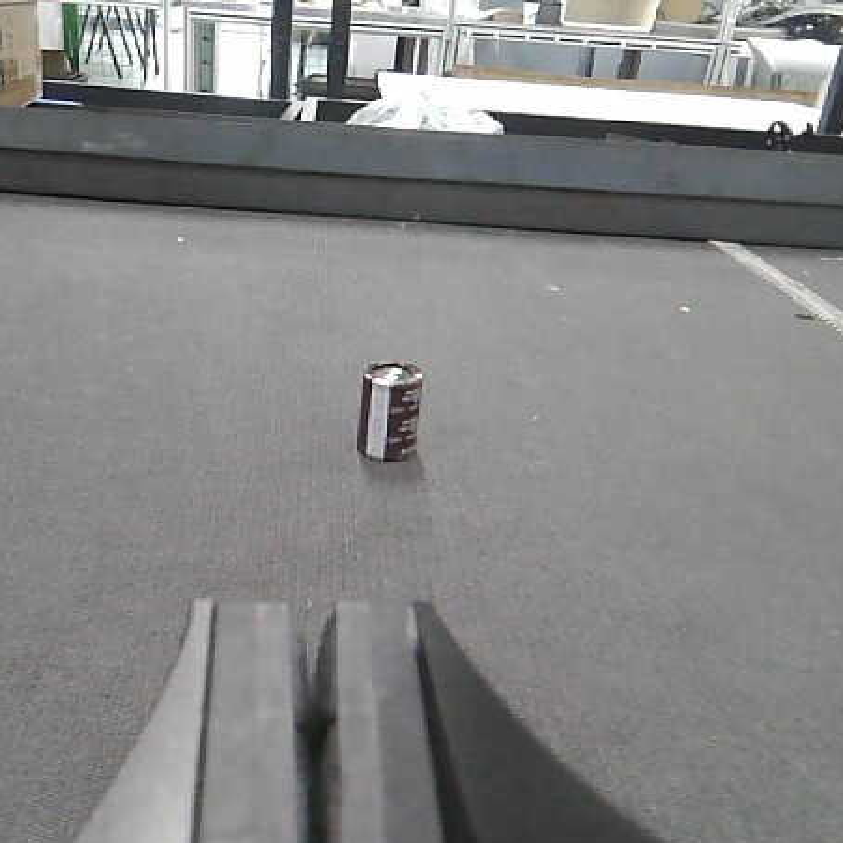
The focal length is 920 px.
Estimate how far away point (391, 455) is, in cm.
45.9
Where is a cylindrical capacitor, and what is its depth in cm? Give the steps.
Location: (391, 410)
Endpoints: (384, 459), (395, 361)
Apparent span = √((395 - 384)² + (459 - 361)²) = 99 px
True span ≈ 5.0 cm
Depth = focal length × true span / apparent span = 920 × 5.0 / 99 = 46.5 cm
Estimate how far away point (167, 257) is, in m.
0.732
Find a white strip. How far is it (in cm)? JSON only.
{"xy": [819, 309], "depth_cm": 70.6}
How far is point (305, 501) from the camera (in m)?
0.425
